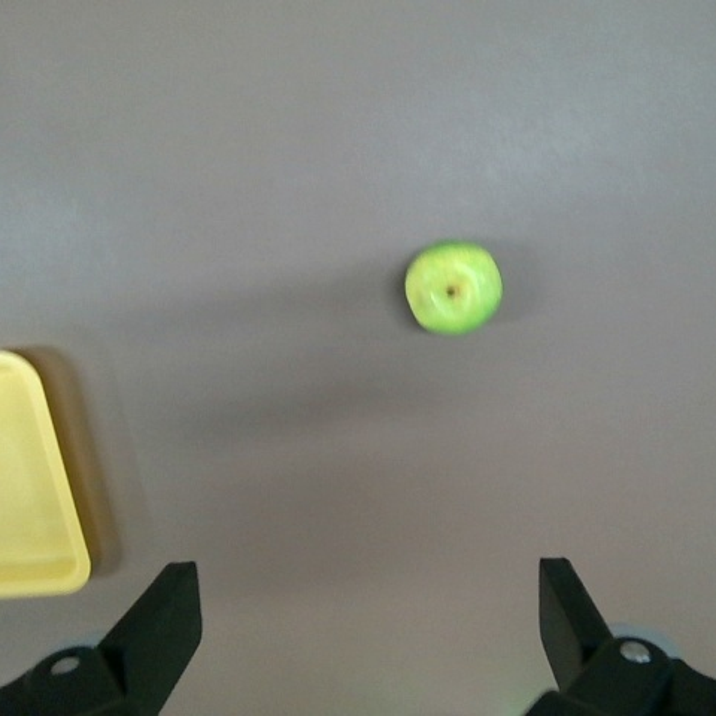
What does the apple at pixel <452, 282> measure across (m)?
Around 0.079 m, I'd say.
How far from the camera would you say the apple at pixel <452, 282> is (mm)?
Depth: 469 mm.
